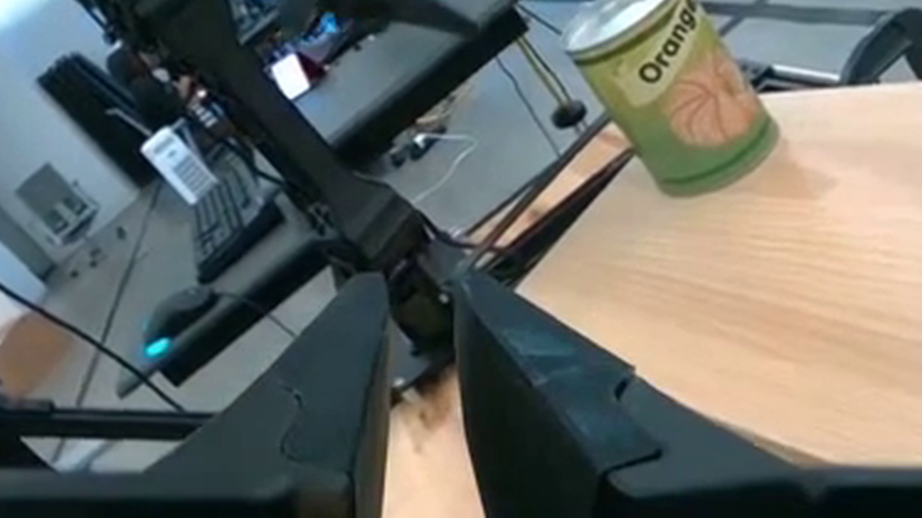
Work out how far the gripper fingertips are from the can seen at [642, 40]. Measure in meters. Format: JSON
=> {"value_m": 0.330}
